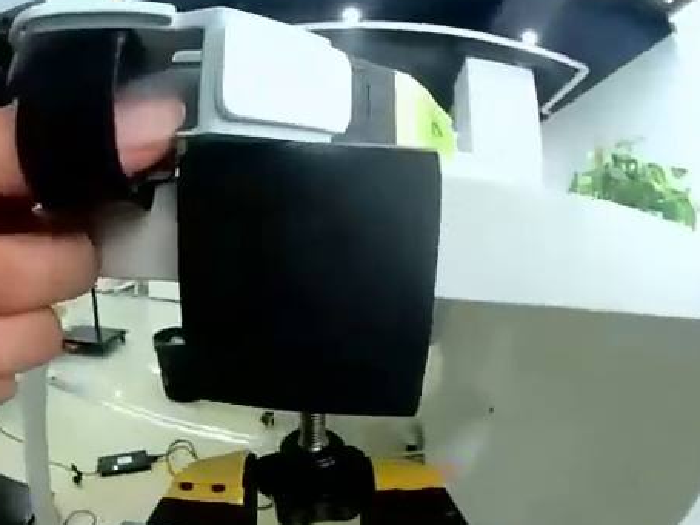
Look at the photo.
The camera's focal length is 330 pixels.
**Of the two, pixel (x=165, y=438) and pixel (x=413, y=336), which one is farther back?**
Pixel (x=165, y=438).

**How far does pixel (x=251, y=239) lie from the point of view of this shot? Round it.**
6 cm.

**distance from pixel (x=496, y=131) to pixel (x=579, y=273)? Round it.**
314 cm.

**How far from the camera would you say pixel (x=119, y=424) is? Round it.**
89 cm.

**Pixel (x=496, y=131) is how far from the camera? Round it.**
263 cm.

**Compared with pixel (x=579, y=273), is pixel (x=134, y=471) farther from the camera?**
Yes.

